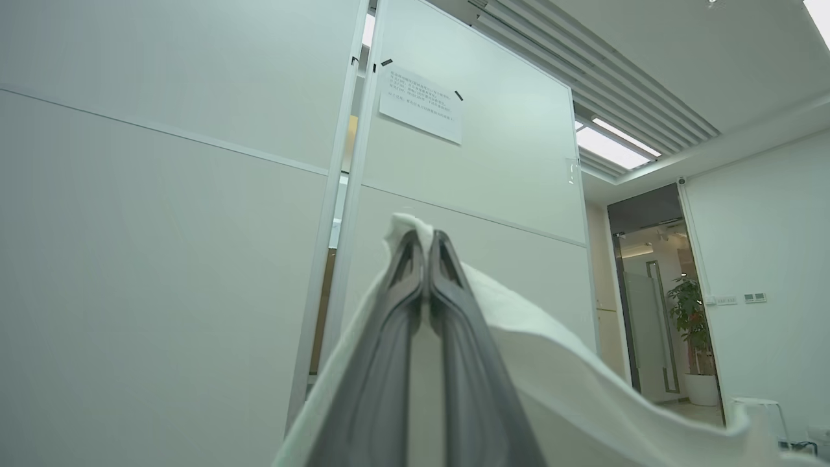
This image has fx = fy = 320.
the paper notice depth estimate	1031 millimeters.
the paper notice longest dimension	311 millimeters.
